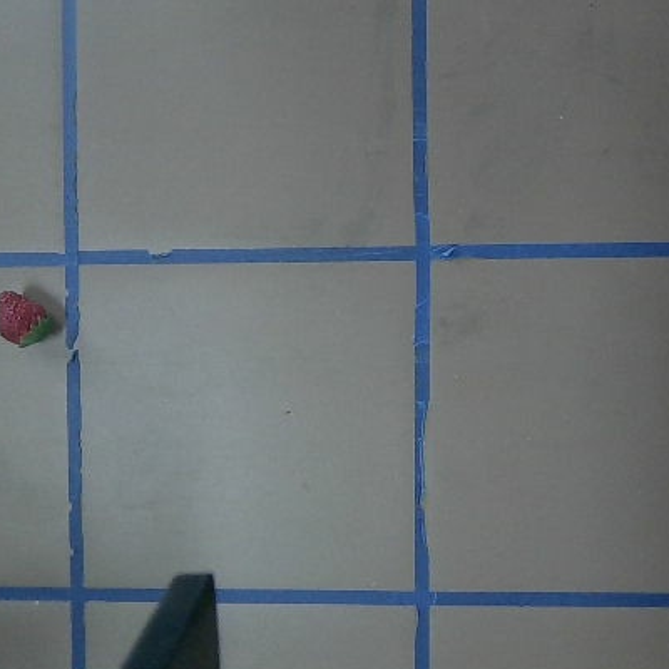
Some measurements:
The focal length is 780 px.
Determine if the end effector, advanced 26 centimeters along its pointing direction, would still be short of the small red strawberry at (24,323).
yes
Robot, how far up or down in your own frame do you need to shift to line up with the small red strawberry at (24,323) (centimetres)?
up: 1.1
How far is the small red strawberry at (24,323) displaced sideways from the gripper fingers (centimetres)?
left: 25.9
